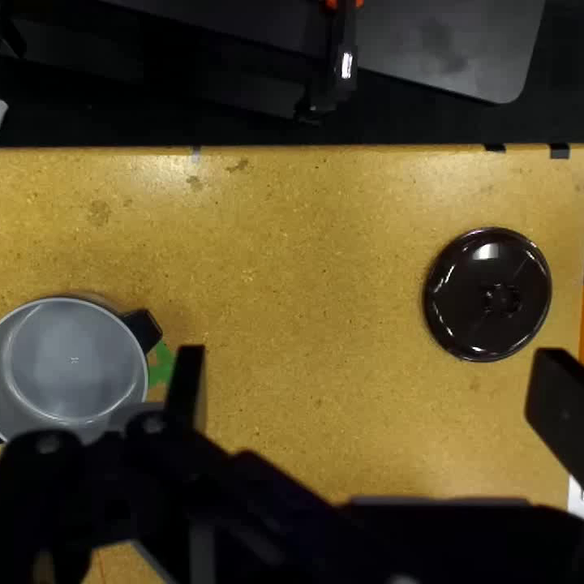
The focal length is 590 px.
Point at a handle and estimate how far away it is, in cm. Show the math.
Location: (139, 321)
Edge pixels: (132, 311), (155, 345)
Span in the image = sqrt((155 - 132)**2 + (345 - 311)**2) = 41 px
Physical span ~ 3.1 cm
Depth = focal length * physical span / span in the image = 590 * 3.1 / 41 = 44.6 cm
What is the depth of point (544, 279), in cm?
53.2
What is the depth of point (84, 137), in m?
1.19
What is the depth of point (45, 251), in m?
0.48
